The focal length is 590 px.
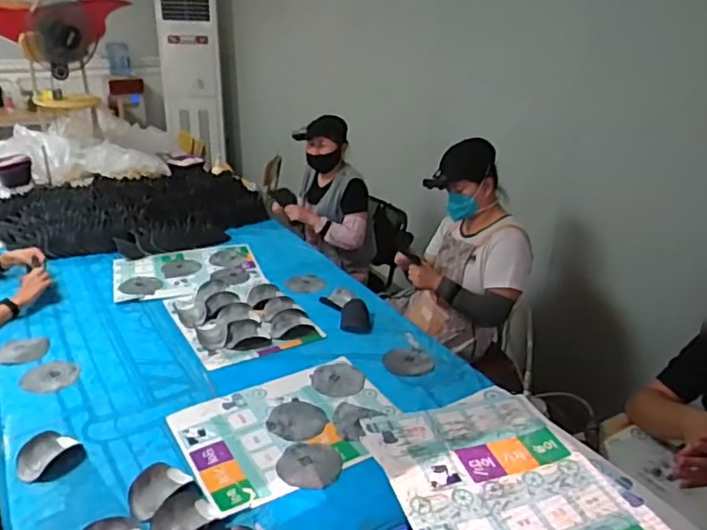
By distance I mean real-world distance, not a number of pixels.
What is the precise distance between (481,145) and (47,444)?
1.635 meters

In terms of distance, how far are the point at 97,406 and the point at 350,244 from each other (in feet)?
4.500

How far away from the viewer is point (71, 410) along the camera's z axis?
1.546m

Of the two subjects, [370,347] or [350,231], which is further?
[350,231]

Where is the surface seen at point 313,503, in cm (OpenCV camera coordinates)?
(-8.7, 51.6, 127.8)

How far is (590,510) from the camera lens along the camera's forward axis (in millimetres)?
1103

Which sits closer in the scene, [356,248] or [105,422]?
[105,422]

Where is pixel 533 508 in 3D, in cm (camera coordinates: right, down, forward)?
(33.2, 45.0, 109.4)

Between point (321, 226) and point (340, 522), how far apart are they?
61.56 inches

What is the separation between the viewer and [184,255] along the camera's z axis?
7.988ft

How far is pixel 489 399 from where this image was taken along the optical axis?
1.342m

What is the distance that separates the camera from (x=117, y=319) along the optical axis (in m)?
1.967

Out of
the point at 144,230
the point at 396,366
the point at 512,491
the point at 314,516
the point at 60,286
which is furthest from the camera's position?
the point at 144,230

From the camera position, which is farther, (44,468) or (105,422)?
(105,422)

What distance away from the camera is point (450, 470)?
1150 millimetres

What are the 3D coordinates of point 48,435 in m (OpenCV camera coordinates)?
(-0.732, 0.408, 1.410)

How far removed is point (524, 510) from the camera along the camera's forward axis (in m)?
1.087

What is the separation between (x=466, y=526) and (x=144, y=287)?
61.52 inches

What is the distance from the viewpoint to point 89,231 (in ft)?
7.984

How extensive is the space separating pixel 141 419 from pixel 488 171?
1.420 metres

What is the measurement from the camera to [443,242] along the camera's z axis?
2.355 m

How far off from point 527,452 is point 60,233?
6.561 ft

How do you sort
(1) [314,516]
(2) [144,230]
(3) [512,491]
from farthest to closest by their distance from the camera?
(2) [144,230] > (1) [314,516] > (3) [512,491]
